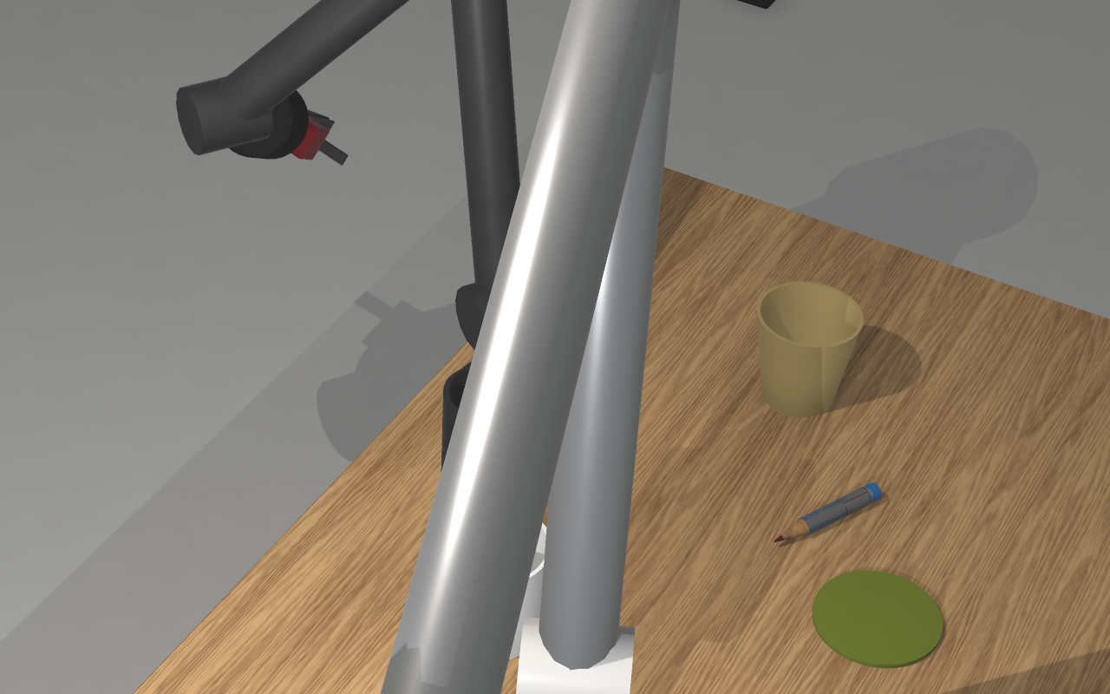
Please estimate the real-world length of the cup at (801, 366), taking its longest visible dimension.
Around 11 centimeters, longest side.

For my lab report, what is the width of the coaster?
Just about 10 centimeters.

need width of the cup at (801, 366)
About 8 centimeters across.

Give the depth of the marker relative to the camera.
That's 173 centimeters.

